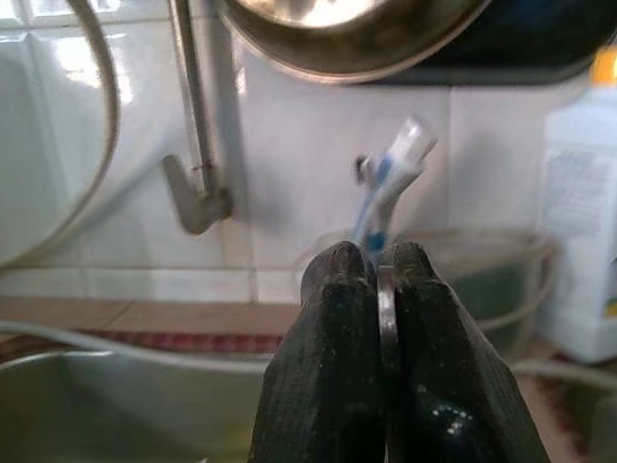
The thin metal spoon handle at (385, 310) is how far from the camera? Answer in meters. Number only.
0.074
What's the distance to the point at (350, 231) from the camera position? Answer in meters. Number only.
0.421
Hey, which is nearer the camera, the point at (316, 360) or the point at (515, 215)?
point at (316, 360)
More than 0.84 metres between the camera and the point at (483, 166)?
no
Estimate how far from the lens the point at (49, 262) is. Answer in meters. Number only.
0.503
